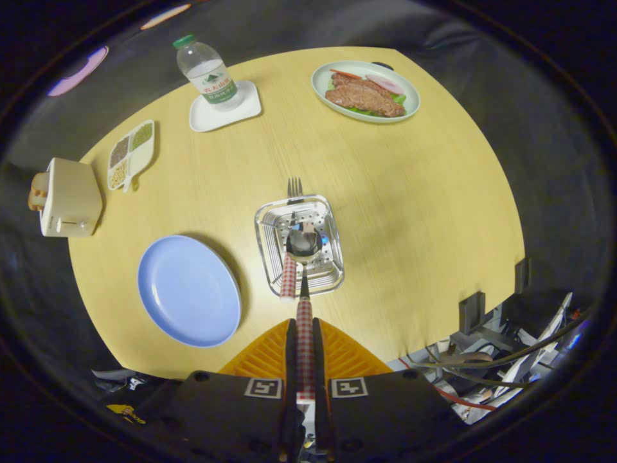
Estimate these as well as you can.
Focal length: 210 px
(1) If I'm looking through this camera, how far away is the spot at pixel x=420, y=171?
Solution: Its depth is about 12 in.
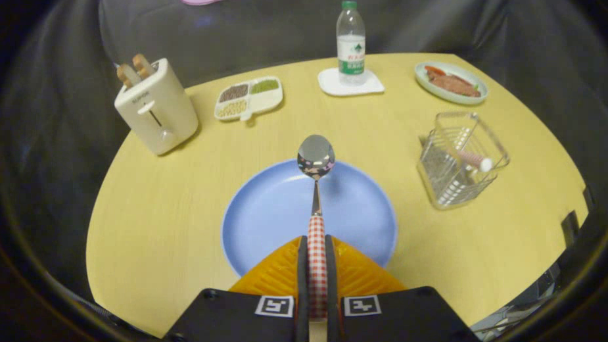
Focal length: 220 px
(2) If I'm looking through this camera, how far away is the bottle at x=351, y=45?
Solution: Its depth is about 14 in.
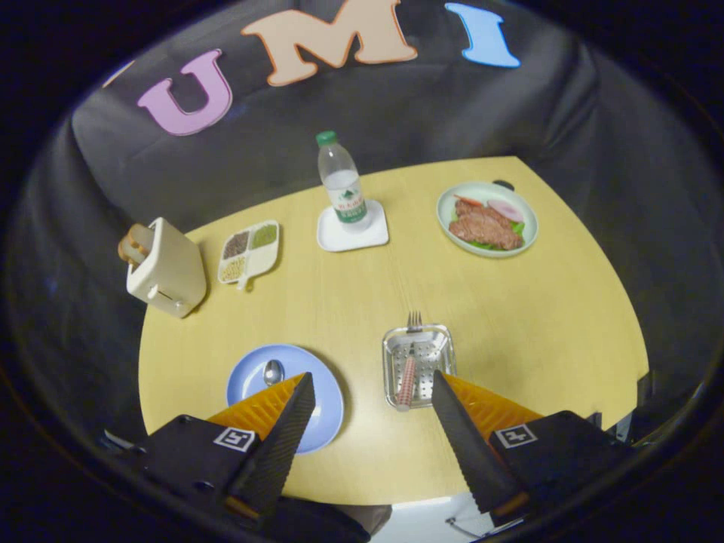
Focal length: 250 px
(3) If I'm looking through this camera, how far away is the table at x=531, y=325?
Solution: Its depth is about 12 in.
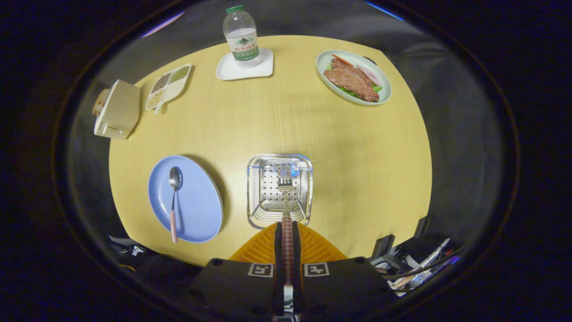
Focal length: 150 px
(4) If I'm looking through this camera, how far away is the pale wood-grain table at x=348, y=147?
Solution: Its depth is about 11 in.
